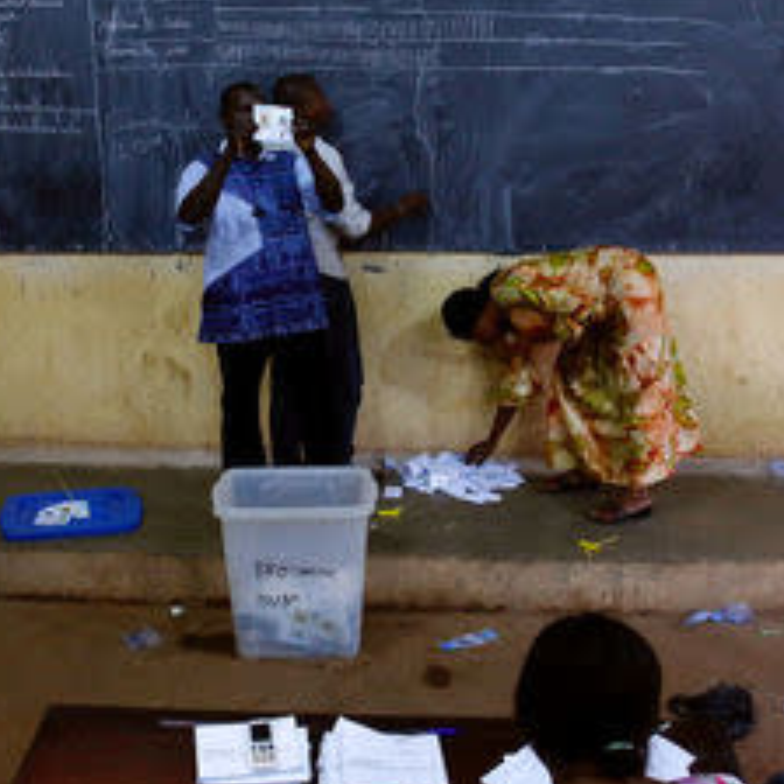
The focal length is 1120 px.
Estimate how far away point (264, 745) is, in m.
1.83
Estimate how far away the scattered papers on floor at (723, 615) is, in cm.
364.6
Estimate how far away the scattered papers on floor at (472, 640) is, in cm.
355.3
